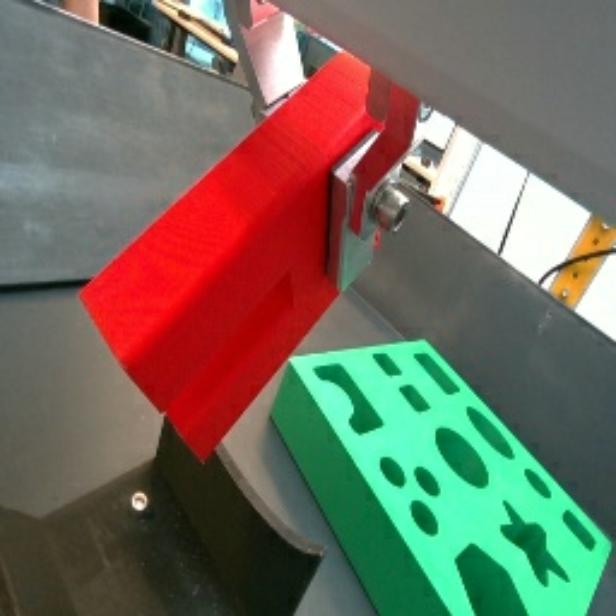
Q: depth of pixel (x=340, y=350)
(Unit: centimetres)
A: 47.5 cm
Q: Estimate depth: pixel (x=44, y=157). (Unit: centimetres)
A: 33.5 cm
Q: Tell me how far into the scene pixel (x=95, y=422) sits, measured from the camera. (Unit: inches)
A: 10.3 in
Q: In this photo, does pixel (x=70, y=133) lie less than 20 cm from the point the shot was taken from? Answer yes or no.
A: no
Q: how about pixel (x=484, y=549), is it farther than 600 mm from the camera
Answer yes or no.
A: no
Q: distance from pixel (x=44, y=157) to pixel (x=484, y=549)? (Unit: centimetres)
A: 43.4 cm
